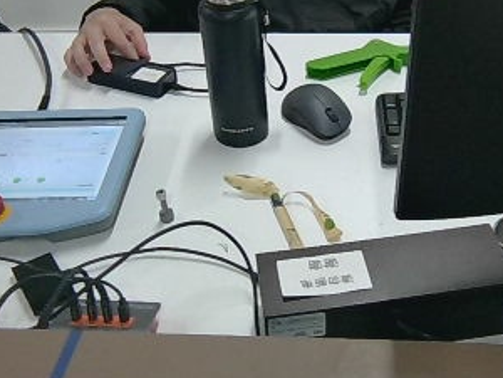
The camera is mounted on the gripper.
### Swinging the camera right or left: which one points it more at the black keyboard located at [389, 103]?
right

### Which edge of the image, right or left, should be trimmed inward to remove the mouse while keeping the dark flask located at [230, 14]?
right

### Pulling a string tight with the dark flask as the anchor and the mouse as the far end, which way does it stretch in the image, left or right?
right

